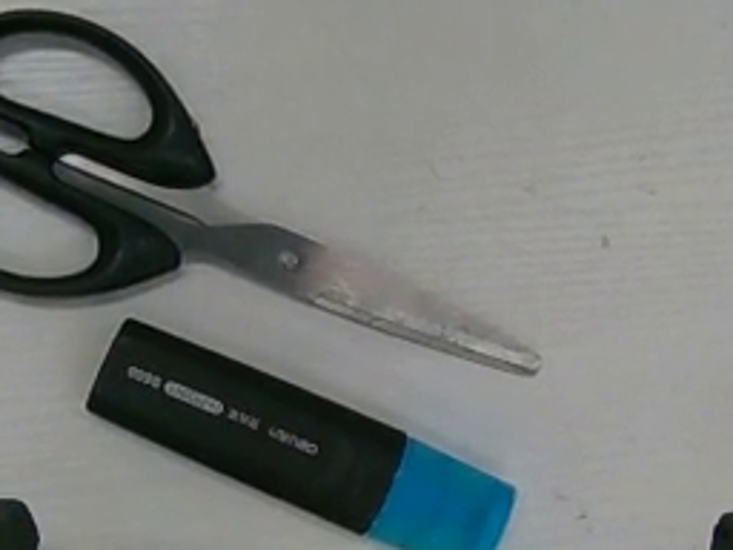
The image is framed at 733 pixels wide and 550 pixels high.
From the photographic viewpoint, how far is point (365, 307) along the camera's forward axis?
27.9 centimetres

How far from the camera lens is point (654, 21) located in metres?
0.309

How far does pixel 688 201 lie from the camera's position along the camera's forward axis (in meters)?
0.307

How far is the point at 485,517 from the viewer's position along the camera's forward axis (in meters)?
0.272

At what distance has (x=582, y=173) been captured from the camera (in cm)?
30.0

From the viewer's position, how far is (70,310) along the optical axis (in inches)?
10.45

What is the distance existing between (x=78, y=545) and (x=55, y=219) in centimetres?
7.7

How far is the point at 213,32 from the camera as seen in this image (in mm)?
279

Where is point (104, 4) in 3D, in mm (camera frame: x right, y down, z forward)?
(-61, -63, 273)

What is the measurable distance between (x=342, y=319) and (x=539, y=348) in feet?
0.176

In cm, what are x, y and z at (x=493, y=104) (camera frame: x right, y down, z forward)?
(3.3, -4.3, 29.6)

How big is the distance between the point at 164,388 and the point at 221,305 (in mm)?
27

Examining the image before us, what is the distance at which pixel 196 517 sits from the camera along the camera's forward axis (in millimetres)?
269

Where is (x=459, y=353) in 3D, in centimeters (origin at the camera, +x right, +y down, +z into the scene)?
(2.4, 2.1, 28.7)

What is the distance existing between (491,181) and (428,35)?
0.131ft

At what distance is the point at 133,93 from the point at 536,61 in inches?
4.09

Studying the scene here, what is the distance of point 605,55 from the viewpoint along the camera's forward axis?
0.998ft

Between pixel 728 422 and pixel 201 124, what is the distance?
163 mm

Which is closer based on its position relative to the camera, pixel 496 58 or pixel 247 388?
pixel 247 388

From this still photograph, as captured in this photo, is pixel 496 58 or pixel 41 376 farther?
pixel 496 58

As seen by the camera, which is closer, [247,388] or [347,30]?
[247,388]
